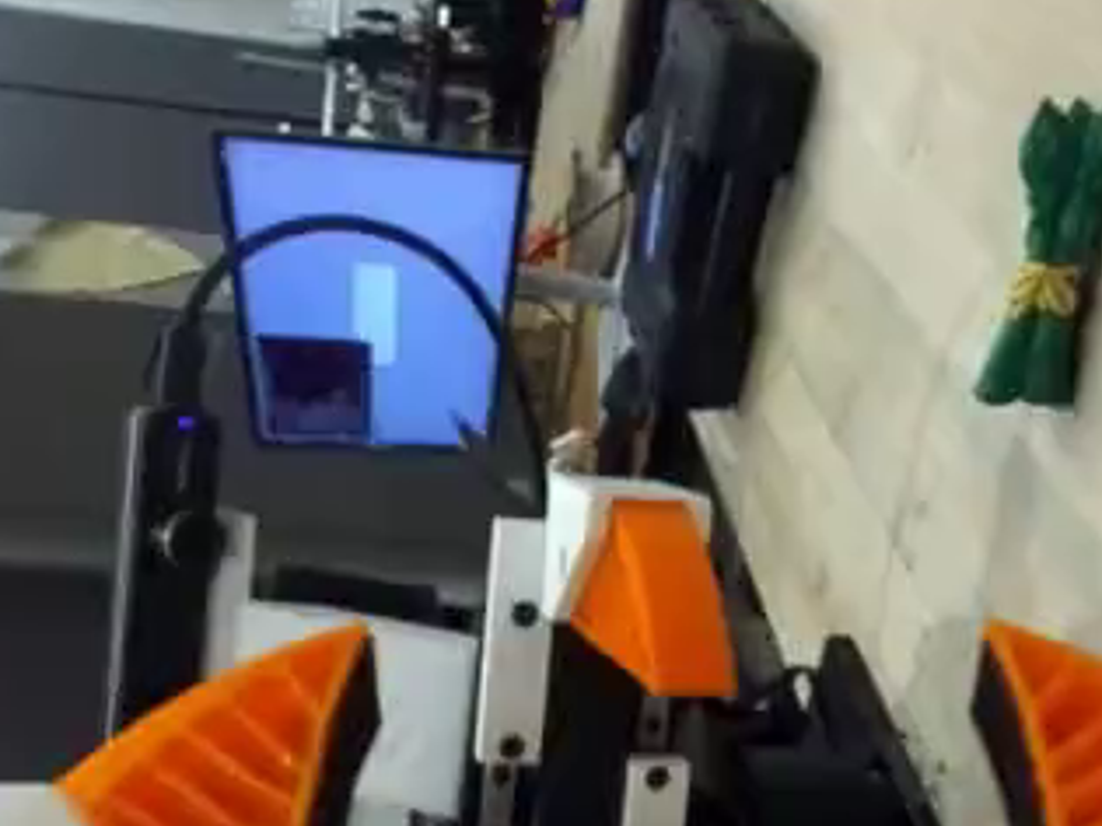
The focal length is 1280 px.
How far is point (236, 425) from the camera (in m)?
3.552
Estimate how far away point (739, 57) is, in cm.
71.8
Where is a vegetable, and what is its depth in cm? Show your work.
Pixel: (1065, 194)
Endpoints: (1012, 404), (1091, 103)
Size in the image = √((1091 - 1012)² + (404 - 103)²) = 311 px
Physical size ≈ 9.9 cm
Distance = focal length × physical size / size in the image = 1280 × 9.9 / 311 = 40.7 cm
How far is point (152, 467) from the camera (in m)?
0.404
